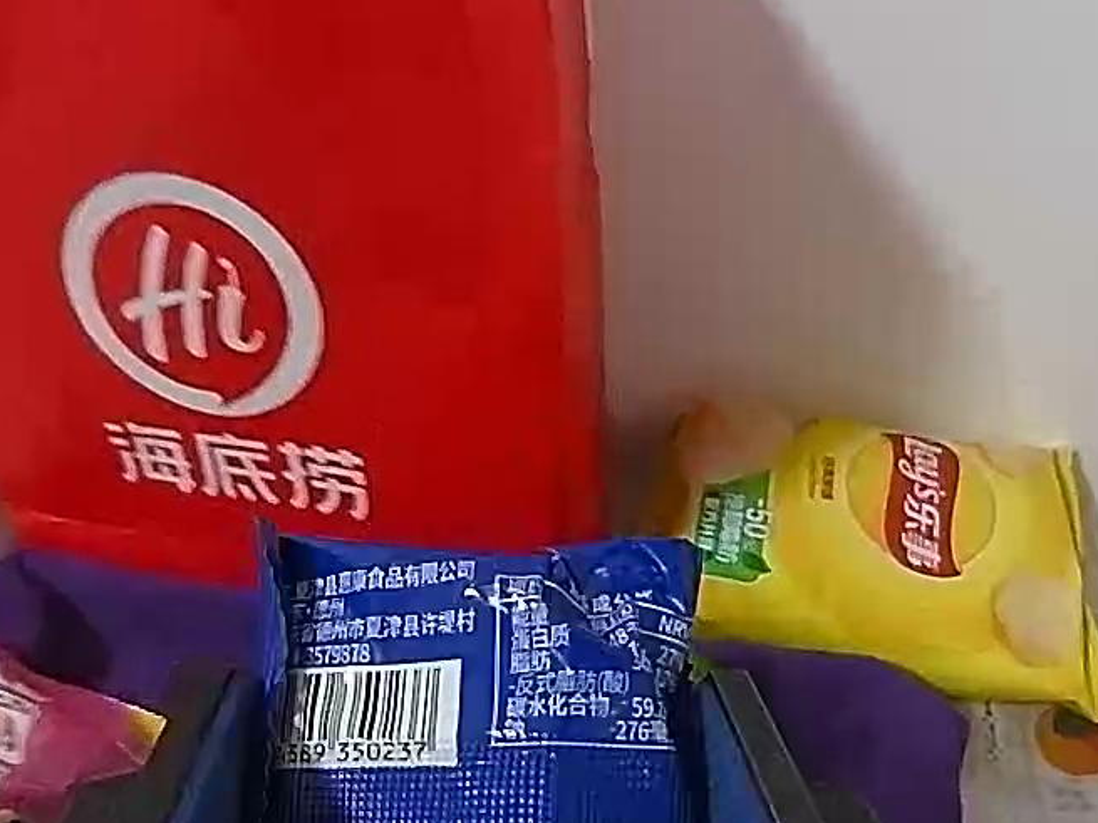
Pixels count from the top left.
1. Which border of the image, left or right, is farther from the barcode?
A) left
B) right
B
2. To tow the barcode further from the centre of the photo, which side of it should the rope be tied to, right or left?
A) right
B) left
B
